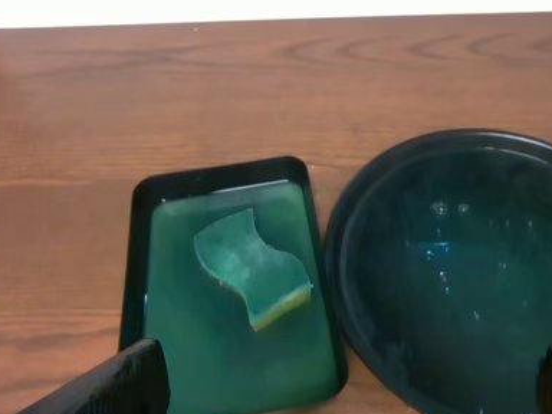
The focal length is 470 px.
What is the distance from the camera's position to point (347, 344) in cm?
42.6

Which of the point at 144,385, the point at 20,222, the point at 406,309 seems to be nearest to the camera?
the point at 144,385

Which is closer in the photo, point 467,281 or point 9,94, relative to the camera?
point 467,281

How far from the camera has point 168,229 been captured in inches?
20.74

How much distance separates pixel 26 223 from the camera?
0.561 m

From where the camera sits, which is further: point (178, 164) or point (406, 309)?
point (178, 164)

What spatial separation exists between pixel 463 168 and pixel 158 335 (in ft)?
1.229

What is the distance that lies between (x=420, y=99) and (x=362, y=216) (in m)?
0.220

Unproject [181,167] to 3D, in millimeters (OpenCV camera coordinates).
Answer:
(-111, -48, 589)

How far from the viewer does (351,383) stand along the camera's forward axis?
40.6cm

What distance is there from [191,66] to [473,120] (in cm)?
41.3

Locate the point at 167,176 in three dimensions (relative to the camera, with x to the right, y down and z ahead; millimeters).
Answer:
(-115, -34, 530)

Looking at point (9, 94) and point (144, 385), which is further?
point (9, 94)

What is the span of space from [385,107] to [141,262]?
0.360m

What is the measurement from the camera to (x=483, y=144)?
21.08 inches

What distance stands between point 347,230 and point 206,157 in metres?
0.209

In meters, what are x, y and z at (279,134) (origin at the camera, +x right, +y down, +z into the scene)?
(0.007, -0.093, 0.607)

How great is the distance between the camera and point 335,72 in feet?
2.205

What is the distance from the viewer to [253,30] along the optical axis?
2.470 feet

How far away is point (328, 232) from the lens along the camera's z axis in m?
0.486

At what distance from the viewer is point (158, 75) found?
70.4 centimetres

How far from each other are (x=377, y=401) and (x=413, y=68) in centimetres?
47.2

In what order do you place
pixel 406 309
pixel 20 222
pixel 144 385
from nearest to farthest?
pixel 144 385 < pixel 406 309 < pixel 20 222
